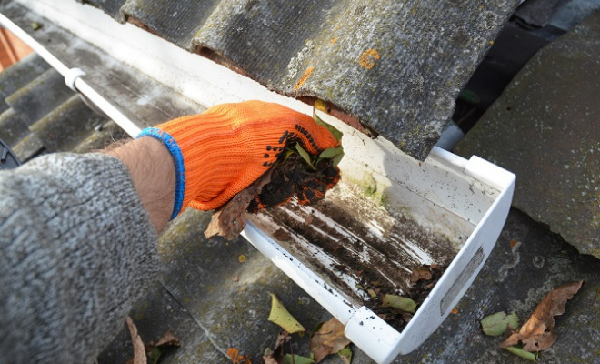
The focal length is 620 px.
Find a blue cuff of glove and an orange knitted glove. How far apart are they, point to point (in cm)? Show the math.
Blue cuff of glove: at (175, 160), depth ~ 51.8 cm
Orange knitted glove: at (233, 148), depth ~ 56.0 cm
Offset across the image ~ 4.5 cm
Depth offset = 56.0 - 51.8 = 4.2 cm
Straight-line distance = sqrt(offset across the image**2 + depth offset**2) = sqrt(4.5**2 + 4.2**2) = 6.2 cm
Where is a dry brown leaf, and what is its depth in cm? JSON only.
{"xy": [544, 319], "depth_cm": 53.6}
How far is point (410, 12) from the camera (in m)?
0.525
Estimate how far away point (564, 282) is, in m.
0.552
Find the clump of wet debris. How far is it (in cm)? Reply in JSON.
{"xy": [283, 185], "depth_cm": 62.7}
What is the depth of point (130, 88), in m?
0.882
